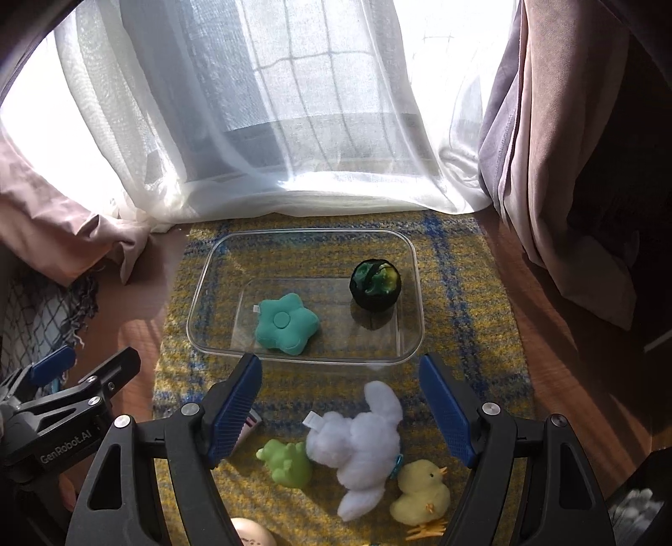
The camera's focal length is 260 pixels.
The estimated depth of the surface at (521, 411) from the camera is 20.1 centimetres.
